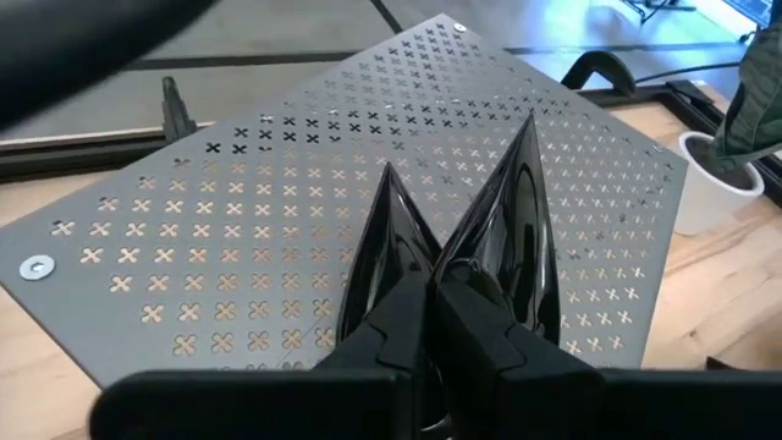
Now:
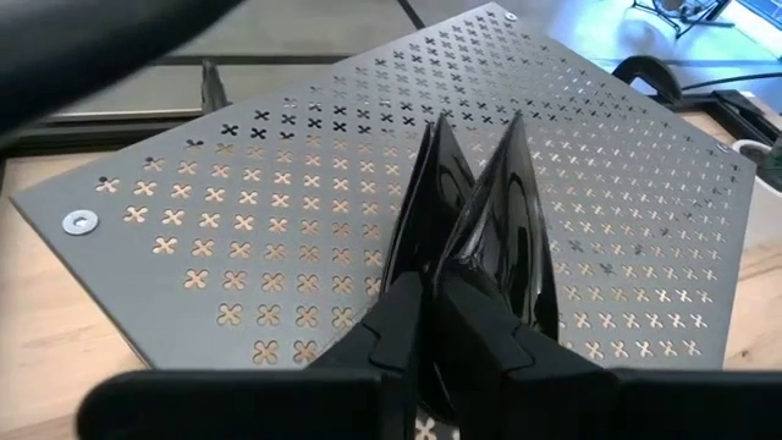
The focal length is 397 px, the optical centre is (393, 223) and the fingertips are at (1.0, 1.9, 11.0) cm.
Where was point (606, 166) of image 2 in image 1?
[547, 174]
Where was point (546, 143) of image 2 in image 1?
[501, 143]
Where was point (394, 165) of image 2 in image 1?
[362, 171]
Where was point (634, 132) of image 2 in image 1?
[575, 138]
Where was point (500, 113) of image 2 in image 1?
[459, 116]
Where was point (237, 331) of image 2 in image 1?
[194, 360]
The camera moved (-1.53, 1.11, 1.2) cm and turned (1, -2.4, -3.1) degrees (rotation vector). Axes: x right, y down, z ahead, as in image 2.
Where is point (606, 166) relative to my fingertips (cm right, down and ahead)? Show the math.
Same point in image 1: (547, 174)
Lens distortion: small
Corrected for the turn = (547, 174) rotated by (-1, 2.4, 3.1) degrees = (568, 189)
Parallax in x = 568 - 606 = -38 px
Pixels from centre = 568 - 393 = 175 px
Depth = (focal length * move right - pixels from centre * move ahead) / parallax = (397 * (-1.53) - 175 * 1.2) / (-38) = (-607.41 - 210) / (-38) = -817.41 / (-38) = 21.5 cm
Right of the camera = (x - centre x) * depth / focal length = (606 - 393) * 21.5 / 397 = 11.5 cm
Down from the camera = (y - centre y) * depth / focal length = (166 - 223) * 21.5 / 397 = -3.1 cm
From the fingertips = (right, down, depth) - fingertips = (11.5, -3.1, 21.5) - (1.0, 1.9, 11.0) = (10.5, -5.0, 10.5) cm
Between the fingers? no
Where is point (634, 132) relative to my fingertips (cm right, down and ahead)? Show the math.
Same point in image 1: (575, 138)
Lens distortion: small
Corrected for the turn = (575, 138) rotated by (-1, 2.4, 3.1) degrees = (599, 154)
Parallax in x = 599 - 634 = -35 px
Pixels from centre = 599 - 393 = 206 px
Depth = (focal length * move right - pixels from centre * move ahead) / parallax = (397 * (-1.53) - 206 * 1.2) / (-35) = (-607.41 - 247.2) / (-35) = -854.61 / (-35) = 24.4 cm
Right of the camera: about 15.0 cm
Down from the camera: about -5.7 cm
From the fingertips = (right, down, depth) - fingertips = (15.0, -5.7, 24.4) - (1.0, 1.9, 11.0) = (14.0, -7.6, 13.4) cm
Between the fingers? no
